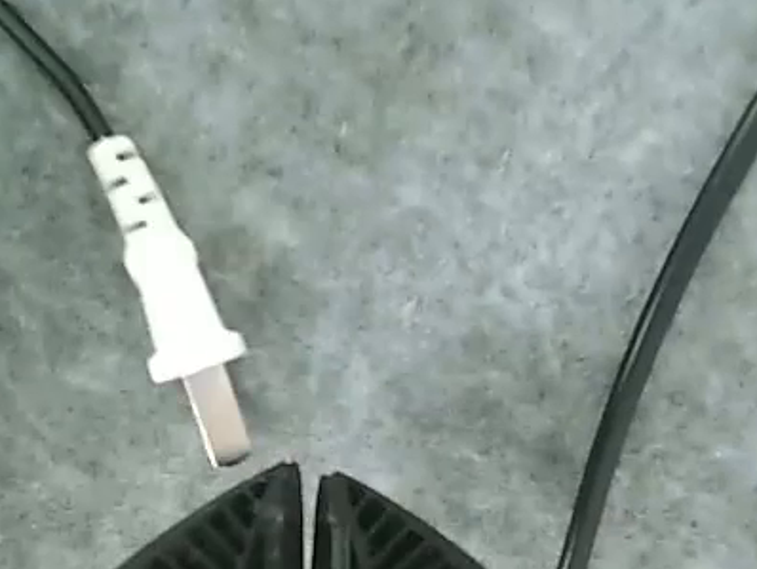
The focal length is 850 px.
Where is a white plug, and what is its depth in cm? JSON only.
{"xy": [193, 343], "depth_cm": 13.7}
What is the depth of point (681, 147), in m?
0.14
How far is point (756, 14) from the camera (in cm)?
13.6
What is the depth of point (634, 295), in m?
0.15
